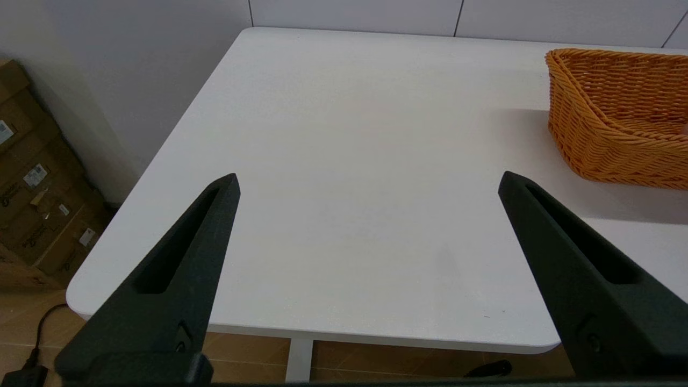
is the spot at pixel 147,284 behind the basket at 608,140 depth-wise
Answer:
Nope
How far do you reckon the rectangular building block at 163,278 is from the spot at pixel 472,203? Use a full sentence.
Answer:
I can't find the rectangular building block in this picture.
